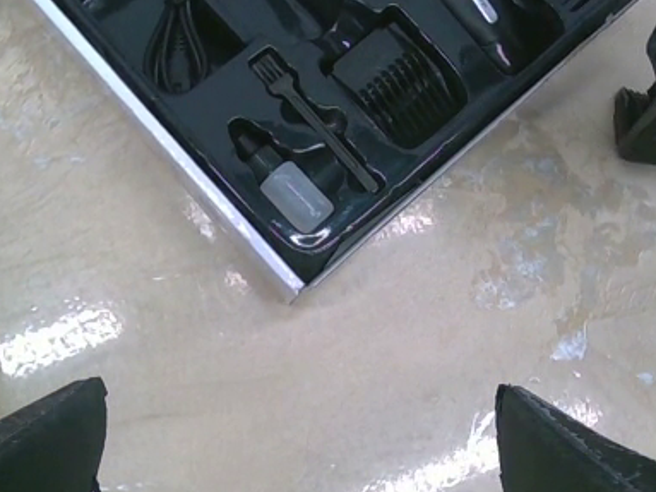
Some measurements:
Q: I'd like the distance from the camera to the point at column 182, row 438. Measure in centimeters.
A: 33
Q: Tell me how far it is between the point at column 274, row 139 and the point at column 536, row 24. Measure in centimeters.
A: 15
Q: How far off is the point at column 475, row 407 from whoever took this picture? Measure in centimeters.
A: 35
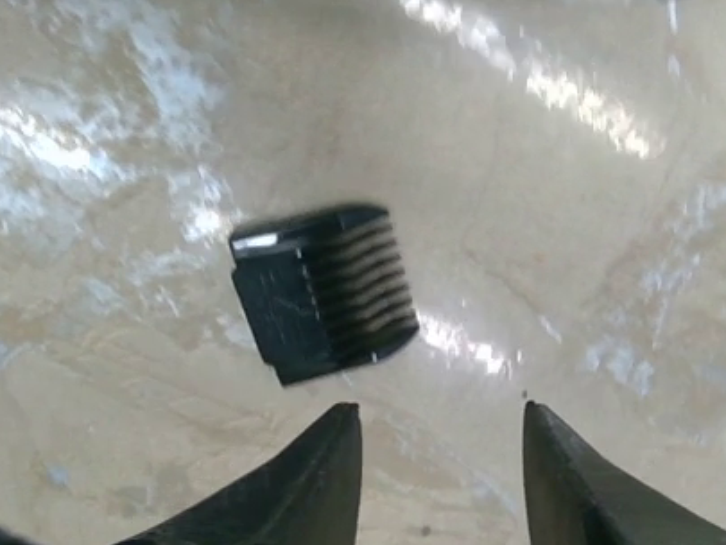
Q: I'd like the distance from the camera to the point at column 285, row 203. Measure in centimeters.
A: 21
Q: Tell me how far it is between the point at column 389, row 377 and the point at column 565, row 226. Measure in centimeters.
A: 7
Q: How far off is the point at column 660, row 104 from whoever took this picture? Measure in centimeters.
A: 20
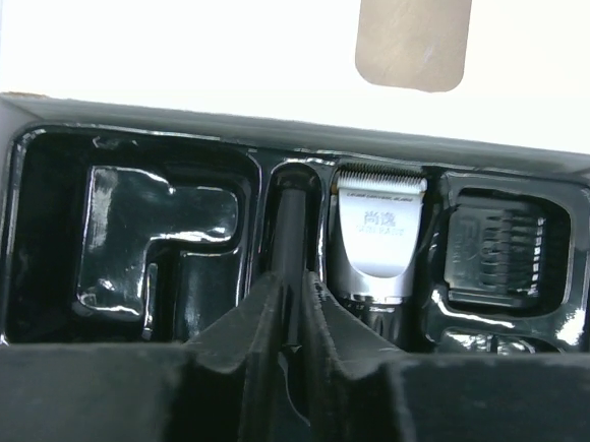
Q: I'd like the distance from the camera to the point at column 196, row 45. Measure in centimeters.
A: 16
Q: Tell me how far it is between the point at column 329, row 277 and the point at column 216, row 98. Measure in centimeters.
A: 9
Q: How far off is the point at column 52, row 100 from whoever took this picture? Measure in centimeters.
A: 16
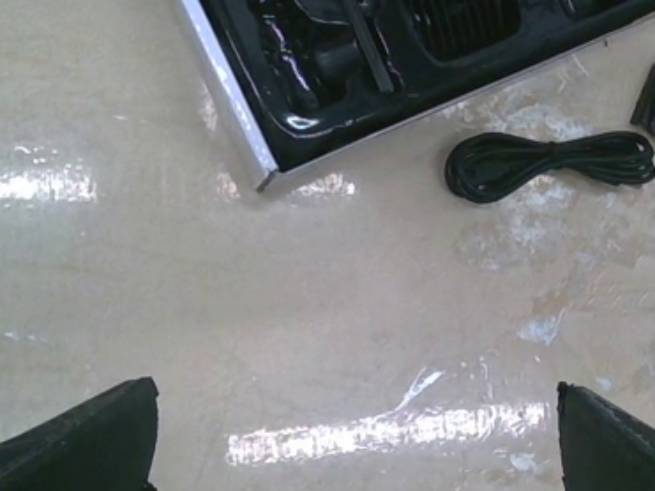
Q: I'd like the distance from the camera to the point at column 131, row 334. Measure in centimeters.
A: 31
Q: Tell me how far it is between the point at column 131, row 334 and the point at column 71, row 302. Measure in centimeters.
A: 3
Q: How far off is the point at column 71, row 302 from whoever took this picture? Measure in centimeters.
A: 31
